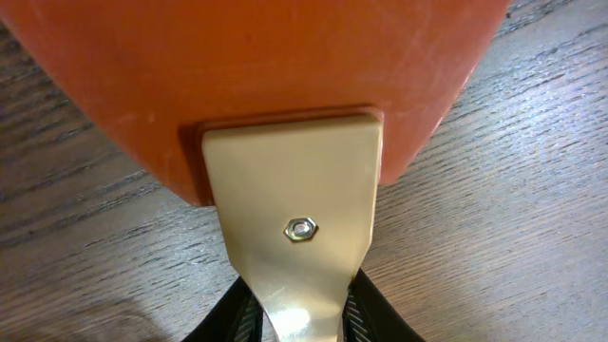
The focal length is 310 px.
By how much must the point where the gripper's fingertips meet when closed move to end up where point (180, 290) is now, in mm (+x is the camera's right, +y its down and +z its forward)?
(-38, 3, 0)

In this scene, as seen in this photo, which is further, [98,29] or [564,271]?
[564,271]

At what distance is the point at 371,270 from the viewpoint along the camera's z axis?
10.3 cm

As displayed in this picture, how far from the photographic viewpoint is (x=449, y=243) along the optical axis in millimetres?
102

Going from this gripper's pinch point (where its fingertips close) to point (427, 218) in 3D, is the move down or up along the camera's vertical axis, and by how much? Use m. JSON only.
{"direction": "up", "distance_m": 0.019}

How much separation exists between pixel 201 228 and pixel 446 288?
0.09 metres

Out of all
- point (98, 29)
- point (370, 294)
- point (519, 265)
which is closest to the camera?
point (98, 29)

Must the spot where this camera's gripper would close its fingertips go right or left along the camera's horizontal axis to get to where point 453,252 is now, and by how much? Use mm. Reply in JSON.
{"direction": "right", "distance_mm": 52}

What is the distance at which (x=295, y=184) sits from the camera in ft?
0.21

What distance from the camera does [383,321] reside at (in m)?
0.06

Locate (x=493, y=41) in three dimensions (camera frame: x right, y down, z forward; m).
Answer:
(0.043, -0.030, 0.069)

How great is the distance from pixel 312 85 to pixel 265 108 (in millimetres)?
10

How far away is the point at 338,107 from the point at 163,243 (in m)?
0.06

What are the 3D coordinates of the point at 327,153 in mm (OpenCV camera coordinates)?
(5, -4, 64)

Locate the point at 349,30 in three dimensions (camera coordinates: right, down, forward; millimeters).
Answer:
(8, -26, 56)

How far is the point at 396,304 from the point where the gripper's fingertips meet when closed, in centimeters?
4.4

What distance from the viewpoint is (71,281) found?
0.09 metres

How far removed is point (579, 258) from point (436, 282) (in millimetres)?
58

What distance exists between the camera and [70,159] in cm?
7.0

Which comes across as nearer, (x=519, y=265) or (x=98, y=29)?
(x=98, y=29)

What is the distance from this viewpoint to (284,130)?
0.06 m

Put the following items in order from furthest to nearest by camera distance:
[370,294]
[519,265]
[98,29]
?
[519,265]
[370,294]
[98,29]

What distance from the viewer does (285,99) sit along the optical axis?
0.06 metres

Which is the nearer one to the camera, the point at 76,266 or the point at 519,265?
the point at 76,266

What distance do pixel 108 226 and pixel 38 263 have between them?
24 mm

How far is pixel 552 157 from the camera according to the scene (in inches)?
3.51

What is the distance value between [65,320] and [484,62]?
0.14m
